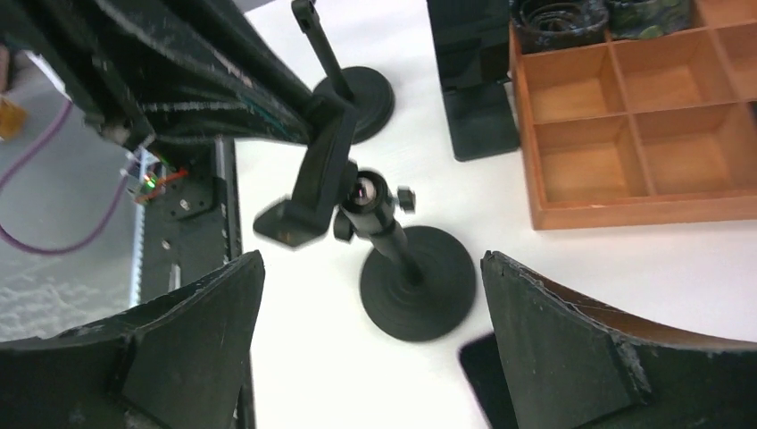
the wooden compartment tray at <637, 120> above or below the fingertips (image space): Above.
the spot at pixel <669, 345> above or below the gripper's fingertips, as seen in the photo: Below.
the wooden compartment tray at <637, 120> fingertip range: 32.6 cm.
